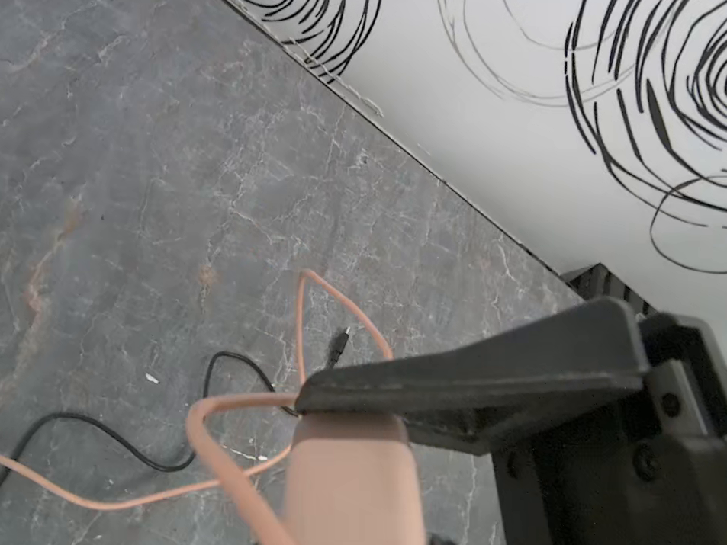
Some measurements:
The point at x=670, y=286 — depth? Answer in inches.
23.5 in
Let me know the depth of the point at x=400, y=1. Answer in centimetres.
52.0 cm
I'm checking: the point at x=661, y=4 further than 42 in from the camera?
no
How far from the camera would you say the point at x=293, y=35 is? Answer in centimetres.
59.5 cm
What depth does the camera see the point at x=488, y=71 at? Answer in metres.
0.525 m
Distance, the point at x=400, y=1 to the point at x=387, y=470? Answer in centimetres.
51.5 cm
